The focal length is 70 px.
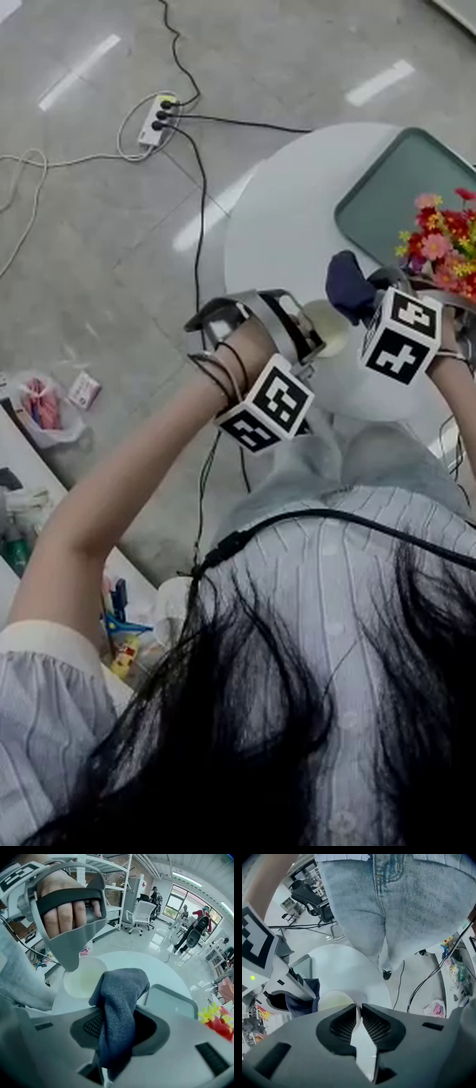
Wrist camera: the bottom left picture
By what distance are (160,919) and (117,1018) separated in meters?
4.786

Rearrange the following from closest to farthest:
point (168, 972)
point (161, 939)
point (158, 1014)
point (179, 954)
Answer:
point (158, 1014), point (168, 972), point (179, 954), point (161, 939)

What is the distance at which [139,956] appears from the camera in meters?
0.276

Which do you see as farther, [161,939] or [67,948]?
[161,939]

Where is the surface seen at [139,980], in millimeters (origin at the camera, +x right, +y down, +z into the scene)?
(33, 14, 99)

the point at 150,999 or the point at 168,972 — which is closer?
the point at 150,999

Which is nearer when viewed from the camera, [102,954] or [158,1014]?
[158,1014]

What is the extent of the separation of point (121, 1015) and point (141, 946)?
153.2 cm

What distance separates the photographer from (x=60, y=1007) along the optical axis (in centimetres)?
14.6

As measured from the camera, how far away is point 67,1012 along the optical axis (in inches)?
5.65

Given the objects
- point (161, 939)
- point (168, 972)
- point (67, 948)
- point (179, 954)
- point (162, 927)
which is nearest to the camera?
point (67, 948)

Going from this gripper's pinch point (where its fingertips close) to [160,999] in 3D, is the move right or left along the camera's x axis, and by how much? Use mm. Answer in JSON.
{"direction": "right", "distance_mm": 135}

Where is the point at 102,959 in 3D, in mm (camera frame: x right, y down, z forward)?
(-54, -42, 247)

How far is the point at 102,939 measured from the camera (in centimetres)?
139.1

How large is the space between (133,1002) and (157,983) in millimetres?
155

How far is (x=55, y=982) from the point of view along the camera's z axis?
79.3 cm

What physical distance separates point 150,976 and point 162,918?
14.699ft

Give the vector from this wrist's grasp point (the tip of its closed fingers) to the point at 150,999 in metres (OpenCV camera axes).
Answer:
(0.103, 0.031, 0.074)

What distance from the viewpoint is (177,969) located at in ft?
3.750

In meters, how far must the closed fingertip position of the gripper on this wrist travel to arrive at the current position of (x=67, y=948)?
0.101

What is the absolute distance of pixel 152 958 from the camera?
27.6 centimetres

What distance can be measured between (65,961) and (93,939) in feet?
5.023

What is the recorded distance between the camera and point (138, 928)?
5.532 feet

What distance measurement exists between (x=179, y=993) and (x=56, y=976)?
1.310 meters

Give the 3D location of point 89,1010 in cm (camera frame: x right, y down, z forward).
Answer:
(-3.3, 4.8, 7.4)

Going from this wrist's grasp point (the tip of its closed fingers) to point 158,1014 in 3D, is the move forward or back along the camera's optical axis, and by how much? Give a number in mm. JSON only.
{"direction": "forward", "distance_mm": 50}

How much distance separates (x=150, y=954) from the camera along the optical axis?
1281 mm
